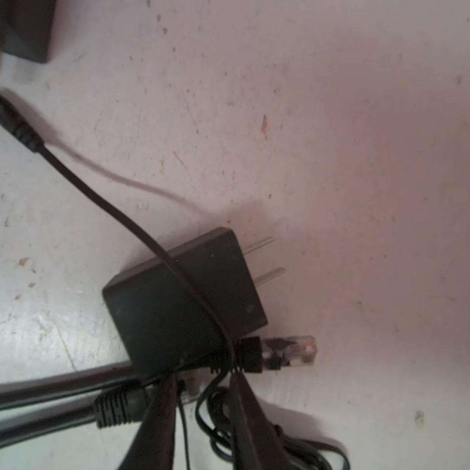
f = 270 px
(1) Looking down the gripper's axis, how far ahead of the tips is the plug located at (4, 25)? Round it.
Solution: 0.04 m.
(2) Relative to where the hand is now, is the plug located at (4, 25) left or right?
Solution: left
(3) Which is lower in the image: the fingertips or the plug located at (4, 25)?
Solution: The fingertips.
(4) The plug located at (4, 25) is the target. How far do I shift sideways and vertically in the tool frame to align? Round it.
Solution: Left: 0.06 m / up: 0.11 m.
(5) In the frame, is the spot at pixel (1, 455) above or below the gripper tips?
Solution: Below.
